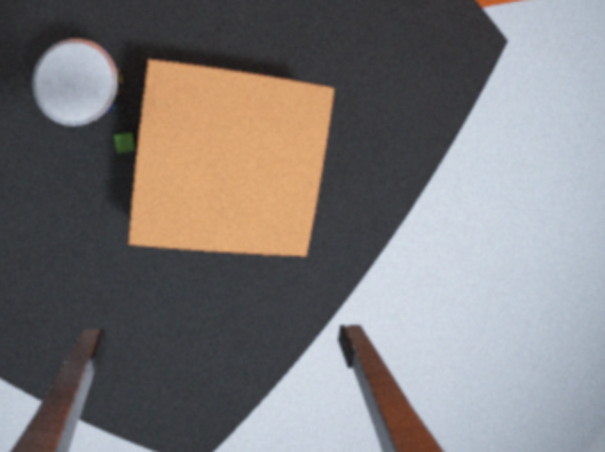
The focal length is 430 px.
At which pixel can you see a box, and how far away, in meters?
[227,160], 0.387 meters

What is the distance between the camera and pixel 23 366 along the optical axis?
1.506 feet

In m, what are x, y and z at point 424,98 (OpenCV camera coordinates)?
(0.169, -0.165, 0.548)

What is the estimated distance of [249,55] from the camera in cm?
45.0

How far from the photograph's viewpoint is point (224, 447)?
150.5 cm

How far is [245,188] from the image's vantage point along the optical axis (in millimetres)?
401

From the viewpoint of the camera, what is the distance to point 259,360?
57.5cm

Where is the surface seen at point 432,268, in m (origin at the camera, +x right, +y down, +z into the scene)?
(0.489, 0.165, 1.577)

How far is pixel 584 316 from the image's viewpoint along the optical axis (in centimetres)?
220.6

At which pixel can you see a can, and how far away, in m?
(77, 82), 0.300 m

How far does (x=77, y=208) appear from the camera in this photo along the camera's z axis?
1.411 ft

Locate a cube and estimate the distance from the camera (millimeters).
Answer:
(125, 142), 412 millimeters

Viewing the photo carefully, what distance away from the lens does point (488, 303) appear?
1774 millimetres
